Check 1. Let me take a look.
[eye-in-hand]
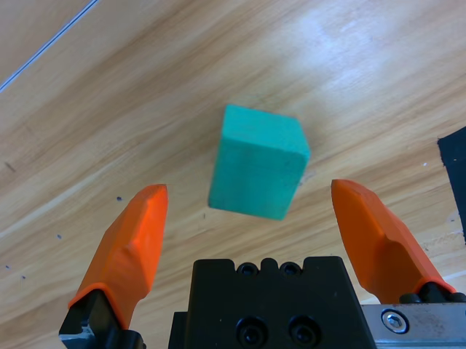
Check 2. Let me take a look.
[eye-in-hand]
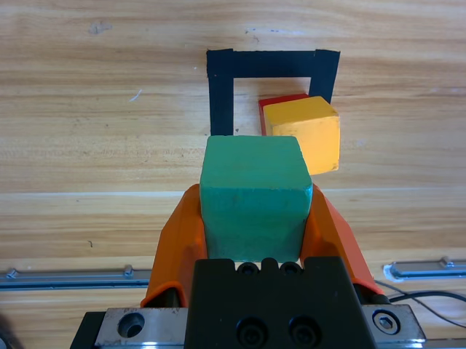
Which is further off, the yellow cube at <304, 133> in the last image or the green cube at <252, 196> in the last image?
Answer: The yellow cube is farther.
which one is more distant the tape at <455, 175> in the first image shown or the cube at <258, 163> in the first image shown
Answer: The farther one is the tape.
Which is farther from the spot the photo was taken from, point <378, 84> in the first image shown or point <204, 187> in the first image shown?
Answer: It would be point <204, 187> in the first image shown.
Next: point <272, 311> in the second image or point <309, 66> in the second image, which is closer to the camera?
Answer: Looks like point <272, 311> in the second image.
